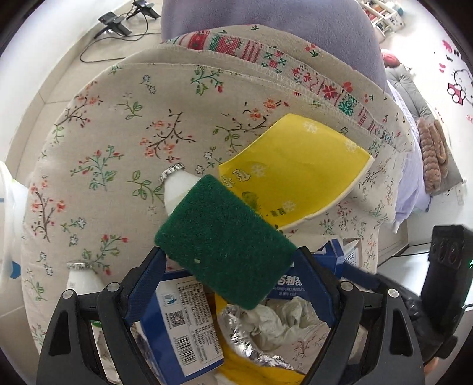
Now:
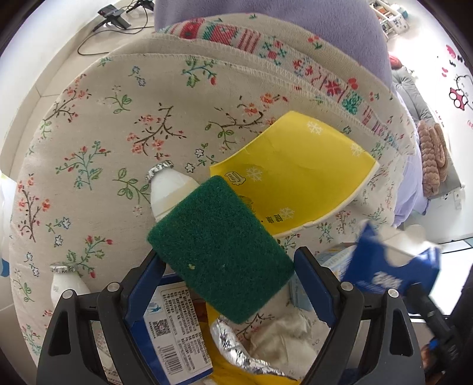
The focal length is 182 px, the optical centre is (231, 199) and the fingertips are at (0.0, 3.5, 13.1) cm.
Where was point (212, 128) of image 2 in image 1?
[219, 132]
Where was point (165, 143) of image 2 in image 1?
[176, 146]
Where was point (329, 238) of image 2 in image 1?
[332, 234]
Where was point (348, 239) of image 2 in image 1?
[350, 235]
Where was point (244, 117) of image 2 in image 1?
[249, 121]
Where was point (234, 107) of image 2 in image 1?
[240, 112]
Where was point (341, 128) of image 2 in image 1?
[339, 129]
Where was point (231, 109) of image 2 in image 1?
[237, 115]
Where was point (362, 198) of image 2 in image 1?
[362, 195]
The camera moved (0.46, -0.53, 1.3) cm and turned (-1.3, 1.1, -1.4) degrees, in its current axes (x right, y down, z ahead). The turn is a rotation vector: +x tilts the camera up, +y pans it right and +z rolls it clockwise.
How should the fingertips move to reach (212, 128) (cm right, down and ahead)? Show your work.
Same point in image 1: (219, 132)
Lens distortion: small
Without the rotation = (219, 132) rotated by (1.3, -1.1, 1.4) degrees = (217, 127)
Parallax in x = 217 - 212 = 5 px, too small to triangulate
Estimated depth: about 17.4 cm
Right of the camera: about -1.9 cm
Down from the camera: about -7.1 cm
From the fingertips = (right, down, depth) - fingertips = (-1.9, -7.1, 17.4) - (0.0, 3.5, 13.1) = (-1.9, -10.6, 4.3) cm
Between the fingers? no
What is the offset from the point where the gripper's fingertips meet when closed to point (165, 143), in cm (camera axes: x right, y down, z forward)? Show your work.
Same point in image 1: (176, 146)
Lens distortion: small
Without the rotation = (176, 146) rotated by (1.3, -1.1, 1.4) degrees = (173, 140)
Parallax in x = 173 - 165 = 8 px, too small to triangulate
Estimated depth: about 16.2 cm
Right of the camera: about -6.3 cm
Down from the camera: about -5.4 cm
From the fingertips = (right, down, depth) - fingertips = (-6.3, -5.4, 16.2) - (0.0, 3.5, 13.1) = (-6.3, -8.9, 3.1) cm
Between the fingers? no
